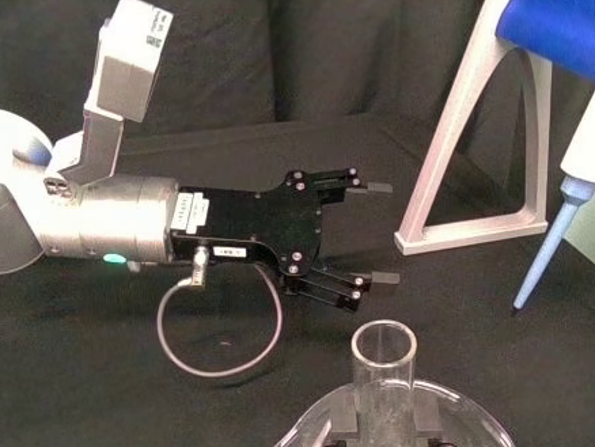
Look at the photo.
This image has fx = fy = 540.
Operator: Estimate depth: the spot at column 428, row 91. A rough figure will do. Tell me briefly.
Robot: About 80 cm.
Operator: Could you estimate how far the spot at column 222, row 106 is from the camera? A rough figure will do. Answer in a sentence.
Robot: Its depth is about 76 cm.
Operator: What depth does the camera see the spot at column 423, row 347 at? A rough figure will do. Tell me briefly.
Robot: 42 cm or so.
